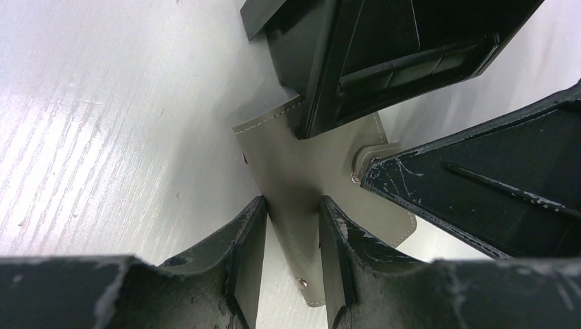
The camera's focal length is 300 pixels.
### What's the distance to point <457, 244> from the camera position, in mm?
I'd estimate 214 mm.

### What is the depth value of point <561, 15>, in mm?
240 mm or so.

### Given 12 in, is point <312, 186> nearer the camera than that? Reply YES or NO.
YES

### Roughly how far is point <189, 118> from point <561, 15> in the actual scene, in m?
Straight line: 0.303 m.

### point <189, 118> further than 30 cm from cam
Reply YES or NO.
NO

